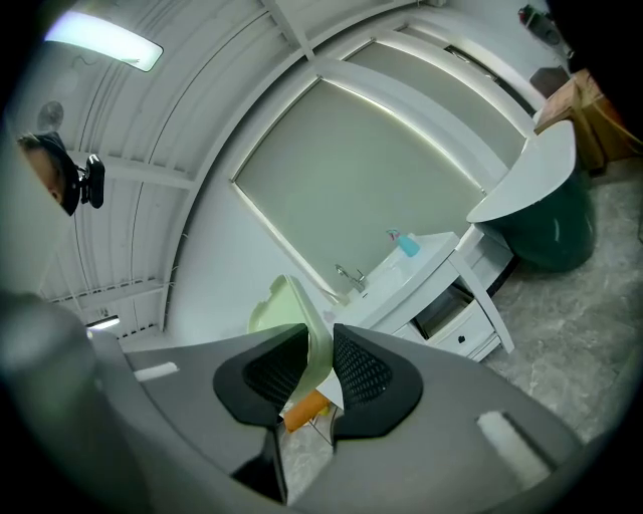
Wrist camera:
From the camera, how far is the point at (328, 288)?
4.1 feet
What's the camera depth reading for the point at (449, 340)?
1.7 feet
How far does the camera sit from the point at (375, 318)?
1.8 feet
